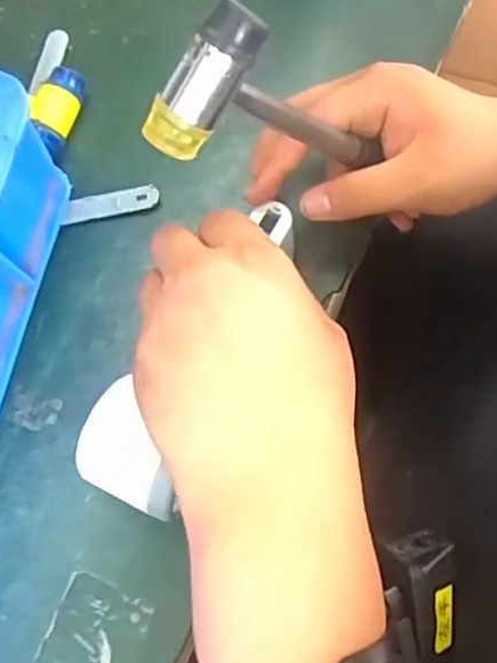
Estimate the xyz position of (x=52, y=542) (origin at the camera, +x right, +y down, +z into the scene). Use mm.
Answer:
(-101, 109, 351)

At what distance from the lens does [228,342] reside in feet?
0.806

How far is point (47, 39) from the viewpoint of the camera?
1.426ft

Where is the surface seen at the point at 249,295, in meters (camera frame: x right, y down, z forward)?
(0.001, -0.014, 0.250)

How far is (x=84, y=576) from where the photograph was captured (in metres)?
0.345

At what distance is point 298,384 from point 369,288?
0.212 m

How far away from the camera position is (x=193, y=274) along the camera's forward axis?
26.1 centimetres

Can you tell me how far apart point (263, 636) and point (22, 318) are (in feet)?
0.752

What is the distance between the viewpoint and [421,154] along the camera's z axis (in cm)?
30.1

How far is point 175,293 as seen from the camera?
0.864 feet

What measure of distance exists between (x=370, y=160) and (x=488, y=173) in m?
0.059

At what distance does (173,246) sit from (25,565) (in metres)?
0.191

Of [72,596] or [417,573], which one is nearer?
[417,573]

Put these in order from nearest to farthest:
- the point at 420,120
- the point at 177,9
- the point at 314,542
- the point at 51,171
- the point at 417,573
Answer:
the point at 314,542, the point at 417,573, the point at 420,120, the point at 51,171, the point at 177,9

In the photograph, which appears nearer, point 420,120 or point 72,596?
point 420,120

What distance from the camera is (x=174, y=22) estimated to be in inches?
16.83

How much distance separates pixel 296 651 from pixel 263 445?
66 mm

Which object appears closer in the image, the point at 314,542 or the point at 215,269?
the point at 314,542

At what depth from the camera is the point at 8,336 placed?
36.5cm

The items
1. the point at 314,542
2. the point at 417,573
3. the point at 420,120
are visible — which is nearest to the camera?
the point at 314,542

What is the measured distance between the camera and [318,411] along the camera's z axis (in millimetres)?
241

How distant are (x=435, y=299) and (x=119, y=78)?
0.852 ft

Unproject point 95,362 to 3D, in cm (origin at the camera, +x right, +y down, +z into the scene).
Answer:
(-8.6, 1.7, 37.2)
